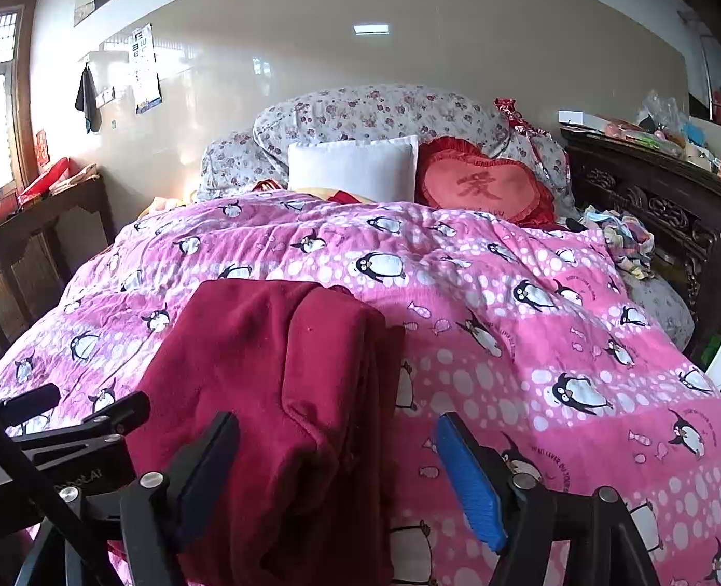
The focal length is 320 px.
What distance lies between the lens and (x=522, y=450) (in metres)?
0.201

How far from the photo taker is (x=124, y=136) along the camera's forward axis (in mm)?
1273

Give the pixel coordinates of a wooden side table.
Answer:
[32, 231]

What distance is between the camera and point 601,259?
483 millimetres

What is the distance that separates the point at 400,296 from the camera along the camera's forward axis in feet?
1.031

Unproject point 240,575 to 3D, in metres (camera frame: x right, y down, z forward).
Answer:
(-0.048, 0.115, 0.085)

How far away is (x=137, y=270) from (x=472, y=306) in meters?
0.472

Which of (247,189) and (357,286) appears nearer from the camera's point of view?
(357,286)

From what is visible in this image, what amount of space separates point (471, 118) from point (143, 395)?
1.116 meters

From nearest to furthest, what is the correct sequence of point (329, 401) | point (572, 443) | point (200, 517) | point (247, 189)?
point (200, 517) → point (329, 401) → point (572, 443) → point (247, 189)

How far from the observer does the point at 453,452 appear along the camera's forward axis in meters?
0.089

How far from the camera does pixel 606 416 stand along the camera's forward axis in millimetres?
194

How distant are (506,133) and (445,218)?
65.5 centimetres

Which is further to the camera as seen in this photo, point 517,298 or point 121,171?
point 121,171

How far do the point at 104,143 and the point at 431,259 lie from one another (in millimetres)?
2025

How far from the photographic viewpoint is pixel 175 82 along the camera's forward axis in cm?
113.3

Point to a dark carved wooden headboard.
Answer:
(666,211)

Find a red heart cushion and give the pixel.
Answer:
[484,185]

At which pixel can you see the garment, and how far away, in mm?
[287,429], 148 mm

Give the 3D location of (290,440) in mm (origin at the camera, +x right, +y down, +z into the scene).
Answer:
(-33, 70, 139)

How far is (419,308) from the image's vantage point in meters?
0.301
